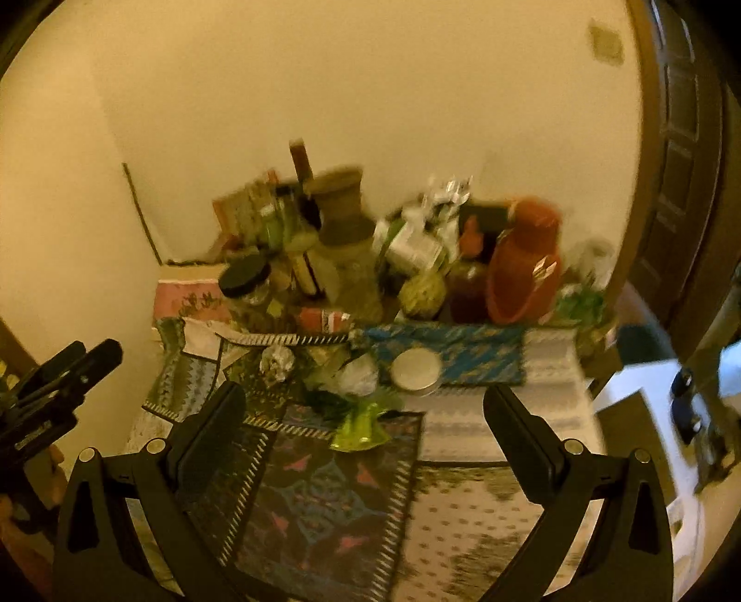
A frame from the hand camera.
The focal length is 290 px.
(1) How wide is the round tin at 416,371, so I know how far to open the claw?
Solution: 70mm
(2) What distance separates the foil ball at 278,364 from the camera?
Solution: 400mm
